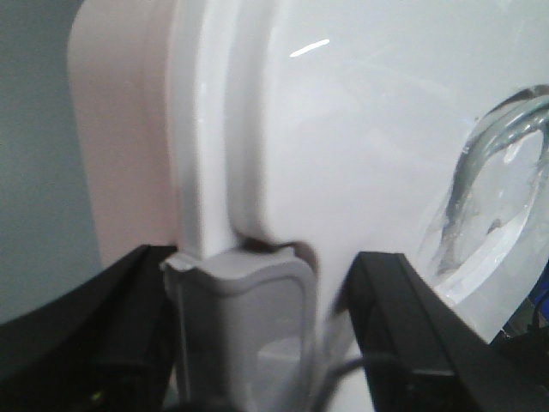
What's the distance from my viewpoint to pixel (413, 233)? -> 0.144 metres
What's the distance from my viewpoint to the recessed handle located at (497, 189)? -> 0.188 metres
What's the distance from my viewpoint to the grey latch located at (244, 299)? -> 0.087 metres
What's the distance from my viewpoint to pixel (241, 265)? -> 0.088 metres
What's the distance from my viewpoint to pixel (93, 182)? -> 0.117 metres
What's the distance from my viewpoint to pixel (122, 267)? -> 0.096 metres
